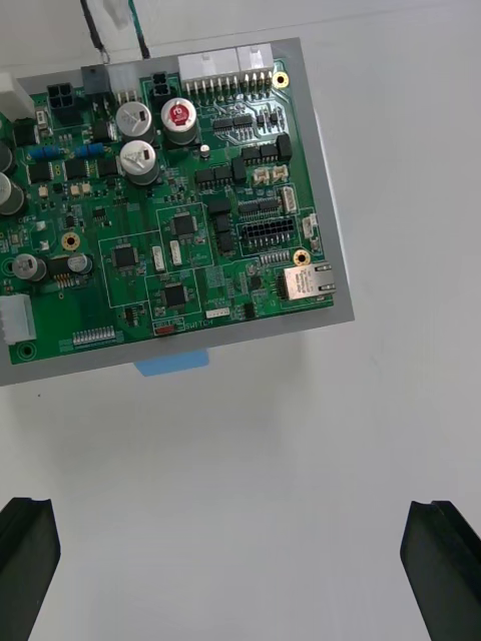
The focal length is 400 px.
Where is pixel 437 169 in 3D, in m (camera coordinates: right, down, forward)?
(0.191, -0.143, 0.368)

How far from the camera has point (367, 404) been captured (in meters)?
0.35

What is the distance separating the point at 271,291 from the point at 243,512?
23.4 cm

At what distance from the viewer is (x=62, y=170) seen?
20.4cm

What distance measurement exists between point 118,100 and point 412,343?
303mm

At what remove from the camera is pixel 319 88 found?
0.37 meters

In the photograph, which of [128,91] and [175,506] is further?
[175,506]

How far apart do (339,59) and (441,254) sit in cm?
20.9

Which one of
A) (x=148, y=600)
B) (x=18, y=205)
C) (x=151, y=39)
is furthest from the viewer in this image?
(x=151, y=39)

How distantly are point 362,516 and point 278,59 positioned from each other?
1.168 feet

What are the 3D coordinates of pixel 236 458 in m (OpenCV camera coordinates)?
(0.002, 0.121, 0.349)

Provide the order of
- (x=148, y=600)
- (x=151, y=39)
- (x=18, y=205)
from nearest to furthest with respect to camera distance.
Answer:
(x=18, y=205) → (x=148, y=600) → (x=151, y=39)

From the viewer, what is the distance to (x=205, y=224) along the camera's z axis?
0.671 ft

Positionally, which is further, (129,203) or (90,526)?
(90,526)

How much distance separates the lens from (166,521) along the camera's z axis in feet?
1.13

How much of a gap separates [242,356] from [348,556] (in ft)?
0.66

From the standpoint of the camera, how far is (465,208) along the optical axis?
14.44 inches

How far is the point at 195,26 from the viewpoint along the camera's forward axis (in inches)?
14.37

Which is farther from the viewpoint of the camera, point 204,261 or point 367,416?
point 367,416

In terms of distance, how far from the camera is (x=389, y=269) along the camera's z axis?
1.186ft

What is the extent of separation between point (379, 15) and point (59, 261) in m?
0.39

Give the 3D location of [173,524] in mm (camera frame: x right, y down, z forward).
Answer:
(-54, 179, 345)

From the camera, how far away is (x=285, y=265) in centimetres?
20.5
